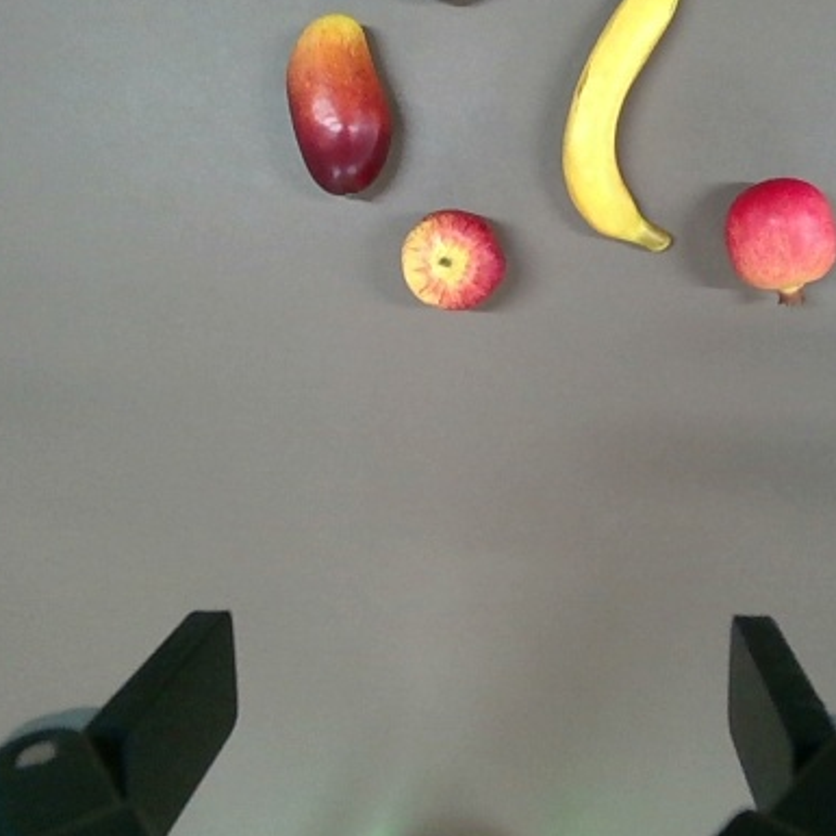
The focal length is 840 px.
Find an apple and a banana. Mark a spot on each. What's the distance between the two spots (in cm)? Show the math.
Apple: at (452, 255), depth ≈ 57.4 cm
Banana: at (598, 190), depth ≈ 58.7 cm
Gap in the image plane ≈ 11.0 cm
Depth gap = 58.7 - 57.4 = 1.3 cm
Total distance = sqrt(gap in the image plane^2 + depth gap^2) = sqrt(11.0^2 + 1.3^2) = 11.1 cm
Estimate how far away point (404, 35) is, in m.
0.608
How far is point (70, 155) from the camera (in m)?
0.629
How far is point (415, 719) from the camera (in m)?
0.702
